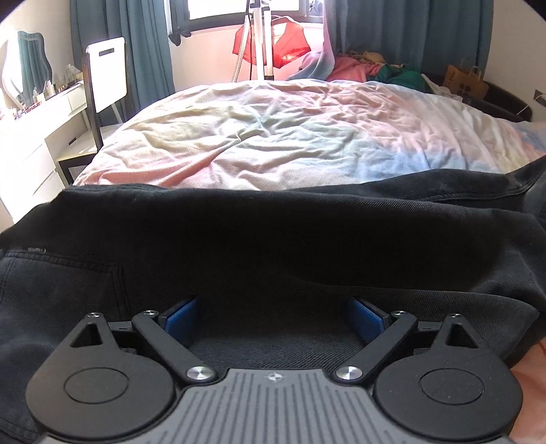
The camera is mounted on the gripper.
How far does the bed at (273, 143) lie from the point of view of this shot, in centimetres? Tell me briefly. 37.6 cm from the camera.
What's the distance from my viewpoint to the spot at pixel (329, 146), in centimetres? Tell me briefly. About 38.6 cm from the camera.
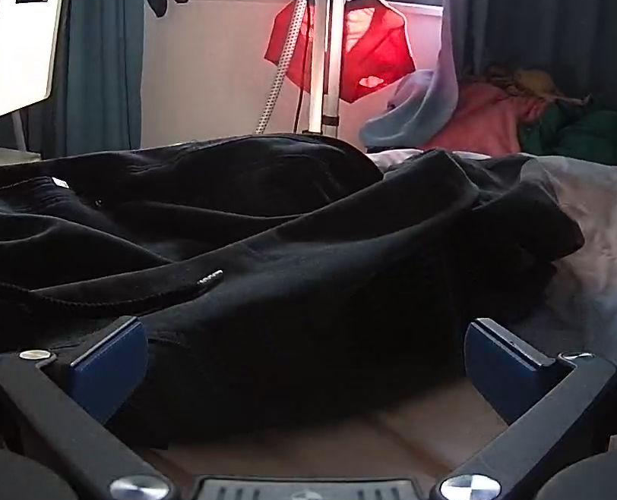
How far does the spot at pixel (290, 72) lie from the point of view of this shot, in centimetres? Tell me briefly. 157.3 cm from the camera.
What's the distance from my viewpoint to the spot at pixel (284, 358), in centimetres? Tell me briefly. About 35.8 cm from the camera.
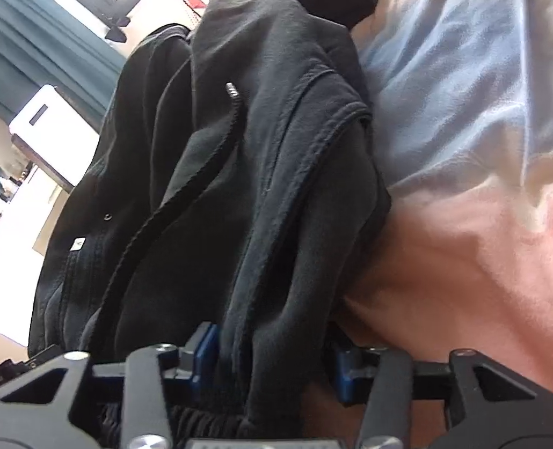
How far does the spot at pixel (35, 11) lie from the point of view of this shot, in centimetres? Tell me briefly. 146.1 cm from the camera.
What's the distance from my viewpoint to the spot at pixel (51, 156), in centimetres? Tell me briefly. About 129.7 cm from the camera.
